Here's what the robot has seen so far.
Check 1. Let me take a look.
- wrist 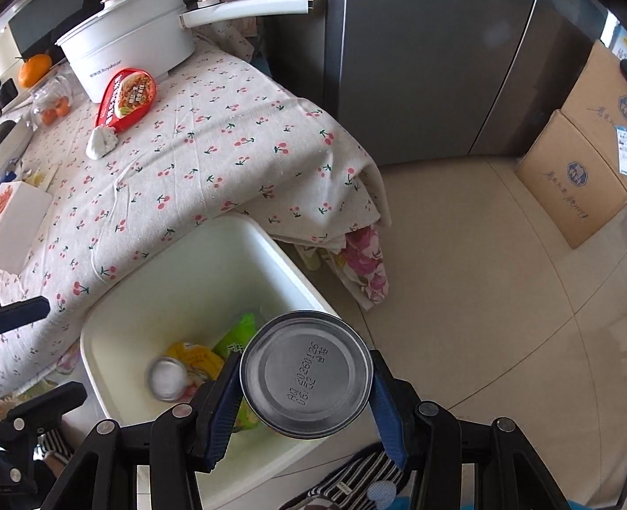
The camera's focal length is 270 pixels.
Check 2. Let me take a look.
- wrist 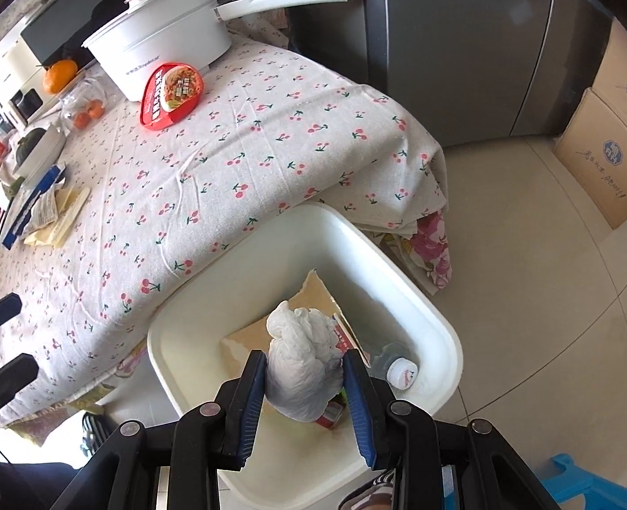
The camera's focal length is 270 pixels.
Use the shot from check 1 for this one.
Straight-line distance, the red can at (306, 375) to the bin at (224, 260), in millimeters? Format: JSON {"value_mm": 209}
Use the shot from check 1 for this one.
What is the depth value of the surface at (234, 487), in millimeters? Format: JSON {"value_mm": 144}
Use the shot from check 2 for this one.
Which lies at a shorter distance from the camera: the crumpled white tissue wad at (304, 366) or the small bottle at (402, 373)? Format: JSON {"value": "crumpled white tissue wad"}
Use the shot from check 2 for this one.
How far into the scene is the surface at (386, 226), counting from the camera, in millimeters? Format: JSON {"value_mm": 281}
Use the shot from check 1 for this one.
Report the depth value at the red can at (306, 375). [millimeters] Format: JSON {"value_mm": 96}
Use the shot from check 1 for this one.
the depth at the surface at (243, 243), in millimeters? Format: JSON {"value_mm": 265}
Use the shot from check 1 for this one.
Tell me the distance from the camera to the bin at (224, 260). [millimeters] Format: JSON {"value_mm": 279}
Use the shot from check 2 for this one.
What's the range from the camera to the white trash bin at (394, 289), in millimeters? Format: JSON {"value_mm": 222}
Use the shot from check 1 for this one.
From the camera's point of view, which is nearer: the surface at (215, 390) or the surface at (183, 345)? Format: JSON {"value": "surface at (215, 390)"}
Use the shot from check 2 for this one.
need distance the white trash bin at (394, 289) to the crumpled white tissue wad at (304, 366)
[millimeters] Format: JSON {"value_mm": 148}
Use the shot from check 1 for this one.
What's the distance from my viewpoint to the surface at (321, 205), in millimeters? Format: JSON {"value_mm": 265}
